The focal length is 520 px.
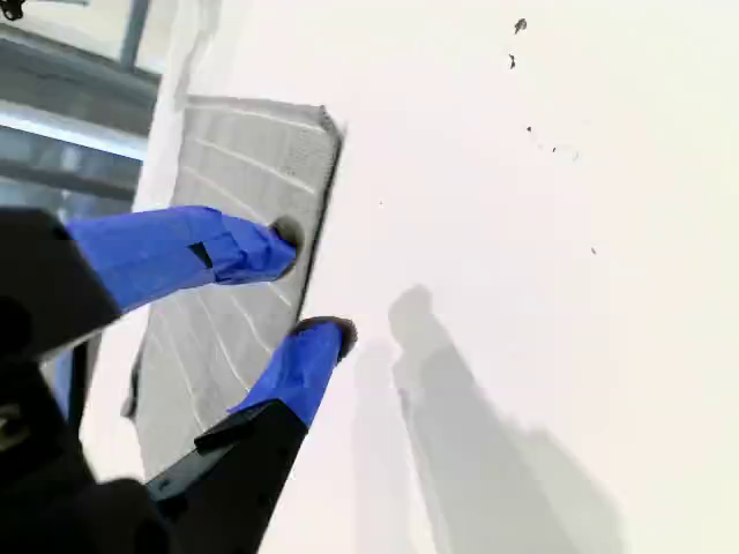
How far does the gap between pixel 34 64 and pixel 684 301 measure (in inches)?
104.16

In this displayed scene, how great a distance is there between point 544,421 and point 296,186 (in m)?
0.156

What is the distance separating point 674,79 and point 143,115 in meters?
2.724

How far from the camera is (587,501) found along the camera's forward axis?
0.101 m

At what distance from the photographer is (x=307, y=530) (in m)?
0.196

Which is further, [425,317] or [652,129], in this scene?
[425,317]

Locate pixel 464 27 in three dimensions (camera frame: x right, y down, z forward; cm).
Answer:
(2.6, -7.0, 14.7)

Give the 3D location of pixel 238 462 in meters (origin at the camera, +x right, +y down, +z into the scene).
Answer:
(-0.023, 0.031, 0.088)

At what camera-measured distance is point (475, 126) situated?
0.139 meters

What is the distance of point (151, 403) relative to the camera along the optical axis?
433 mm

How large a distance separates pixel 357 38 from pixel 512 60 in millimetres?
90

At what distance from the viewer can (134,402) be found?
496 millimetres

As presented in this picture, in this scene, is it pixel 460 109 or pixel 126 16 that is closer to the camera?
pixel 460 109

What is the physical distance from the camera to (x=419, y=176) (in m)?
0.158

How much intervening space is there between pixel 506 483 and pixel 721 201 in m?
0.072

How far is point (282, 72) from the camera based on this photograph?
0.878 feet

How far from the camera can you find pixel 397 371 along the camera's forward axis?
0.157 m

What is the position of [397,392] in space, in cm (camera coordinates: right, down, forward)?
(0.7, 3.5, 15.6)

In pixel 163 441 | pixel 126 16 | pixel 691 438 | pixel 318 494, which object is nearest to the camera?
pixel 691 438

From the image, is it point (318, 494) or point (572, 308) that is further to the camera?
point (318, 494)

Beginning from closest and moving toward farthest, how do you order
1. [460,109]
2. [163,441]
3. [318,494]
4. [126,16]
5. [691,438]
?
[691,438] → [460,109] → [318,494] → [163,441] → [126,16]

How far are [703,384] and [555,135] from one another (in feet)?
0.195

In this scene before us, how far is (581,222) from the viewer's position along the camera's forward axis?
109mm
